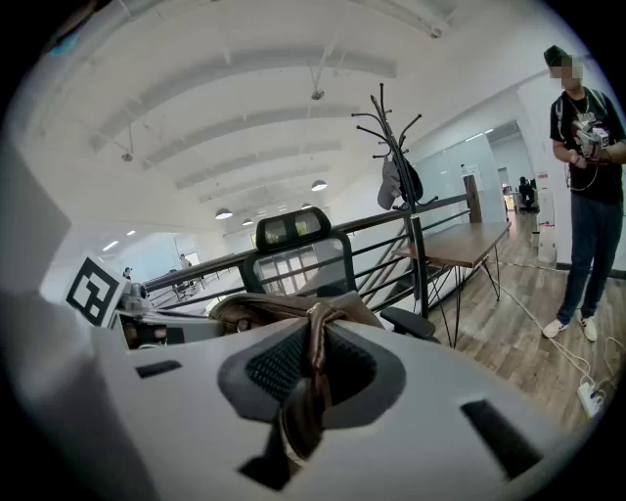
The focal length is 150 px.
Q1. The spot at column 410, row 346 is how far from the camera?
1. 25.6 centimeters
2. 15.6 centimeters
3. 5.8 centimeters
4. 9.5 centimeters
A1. 3

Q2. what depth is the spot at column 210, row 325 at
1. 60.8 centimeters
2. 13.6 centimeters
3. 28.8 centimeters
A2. 2

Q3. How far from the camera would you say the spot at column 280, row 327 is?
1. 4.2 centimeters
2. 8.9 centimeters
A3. 2

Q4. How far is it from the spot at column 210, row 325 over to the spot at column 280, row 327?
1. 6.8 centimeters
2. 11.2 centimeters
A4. 2

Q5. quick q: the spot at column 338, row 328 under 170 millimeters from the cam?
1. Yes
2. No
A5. 1

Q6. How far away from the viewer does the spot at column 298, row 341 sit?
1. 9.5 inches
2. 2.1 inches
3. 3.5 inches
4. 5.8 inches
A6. 3

